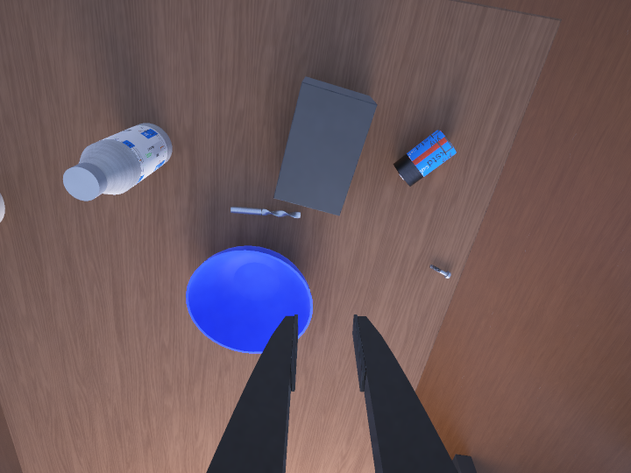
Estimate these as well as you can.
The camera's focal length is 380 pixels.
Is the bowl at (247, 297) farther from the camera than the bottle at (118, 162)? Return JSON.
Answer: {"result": true}
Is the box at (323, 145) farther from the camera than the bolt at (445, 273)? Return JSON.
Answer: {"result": false}
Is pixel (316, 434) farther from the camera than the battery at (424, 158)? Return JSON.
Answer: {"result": true}
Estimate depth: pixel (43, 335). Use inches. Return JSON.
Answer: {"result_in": 22.9}
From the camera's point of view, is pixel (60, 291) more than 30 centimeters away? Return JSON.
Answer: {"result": true}
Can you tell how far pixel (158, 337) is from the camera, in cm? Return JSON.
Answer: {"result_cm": 57.7}
